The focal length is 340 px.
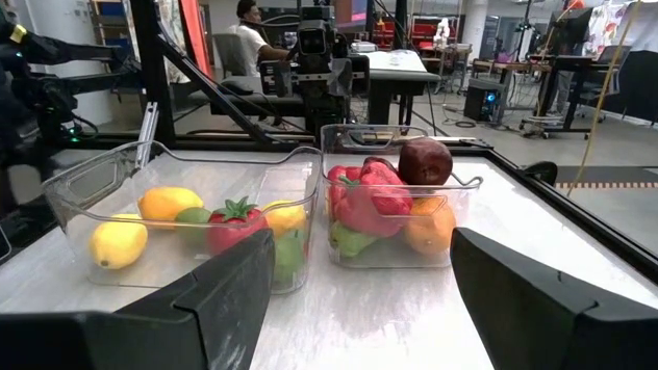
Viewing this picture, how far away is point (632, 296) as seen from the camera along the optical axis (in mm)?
354

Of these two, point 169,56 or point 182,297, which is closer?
point 182,297

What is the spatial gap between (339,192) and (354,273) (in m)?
0.092

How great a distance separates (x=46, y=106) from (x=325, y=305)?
0.749m

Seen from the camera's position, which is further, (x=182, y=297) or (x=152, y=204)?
(x=152, y=204)

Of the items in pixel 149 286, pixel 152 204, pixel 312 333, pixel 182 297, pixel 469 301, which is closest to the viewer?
pixel 182 297

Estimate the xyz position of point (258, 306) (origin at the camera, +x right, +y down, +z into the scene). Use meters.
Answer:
(-0.019, 0.032, 0.090)

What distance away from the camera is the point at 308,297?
1.081 ft

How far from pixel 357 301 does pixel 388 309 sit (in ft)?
0.099

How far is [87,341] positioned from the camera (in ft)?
0.121

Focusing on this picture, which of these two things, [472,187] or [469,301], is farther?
[472,187]

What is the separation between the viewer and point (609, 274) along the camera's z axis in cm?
38.3

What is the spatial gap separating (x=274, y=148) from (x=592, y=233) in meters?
0.607

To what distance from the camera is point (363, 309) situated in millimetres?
318

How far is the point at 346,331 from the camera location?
0.961ft

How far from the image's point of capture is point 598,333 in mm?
54

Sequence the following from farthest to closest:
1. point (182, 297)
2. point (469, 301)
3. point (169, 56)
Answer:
point (169, 56) → point (469, 301) → point (182, 297)

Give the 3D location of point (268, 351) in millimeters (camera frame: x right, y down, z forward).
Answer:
(-49, 136, 274)

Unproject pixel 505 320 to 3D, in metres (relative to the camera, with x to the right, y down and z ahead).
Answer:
(0.041, 0.032, 0.078)

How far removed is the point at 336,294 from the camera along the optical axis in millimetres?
335

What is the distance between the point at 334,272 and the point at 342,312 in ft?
0.196

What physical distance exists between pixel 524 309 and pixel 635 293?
1.360 feet

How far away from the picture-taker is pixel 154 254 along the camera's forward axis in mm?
334
